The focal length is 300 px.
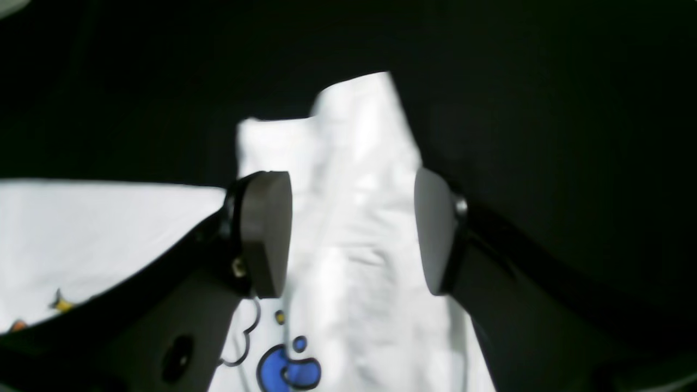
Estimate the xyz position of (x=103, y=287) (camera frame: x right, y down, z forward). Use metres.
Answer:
(-0.194, 0.071, 0.233)

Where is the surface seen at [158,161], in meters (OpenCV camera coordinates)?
(-0.162, -0.029, 0.252)

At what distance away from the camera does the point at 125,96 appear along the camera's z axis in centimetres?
26.5

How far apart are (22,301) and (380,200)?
11.66 inches

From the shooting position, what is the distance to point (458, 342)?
0.220 meters

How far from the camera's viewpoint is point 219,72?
0.888 feet

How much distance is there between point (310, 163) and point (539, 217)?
194mm

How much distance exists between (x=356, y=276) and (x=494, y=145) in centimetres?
16.3

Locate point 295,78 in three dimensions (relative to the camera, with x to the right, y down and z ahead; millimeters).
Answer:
(-49, -107, 270)

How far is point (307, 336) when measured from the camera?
22.4 cm

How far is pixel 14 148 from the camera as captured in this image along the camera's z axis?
256 millimetres

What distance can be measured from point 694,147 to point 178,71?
461 mm

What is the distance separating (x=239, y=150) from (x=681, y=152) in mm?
382

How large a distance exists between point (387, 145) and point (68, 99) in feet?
0.952

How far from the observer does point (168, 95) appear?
10.45 inches

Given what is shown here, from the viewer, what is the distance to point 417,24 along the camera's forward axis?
287 mm

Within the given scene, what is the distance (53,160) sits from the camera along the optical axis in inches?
9.98

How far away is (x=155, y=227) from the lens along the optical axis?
24.2 cm
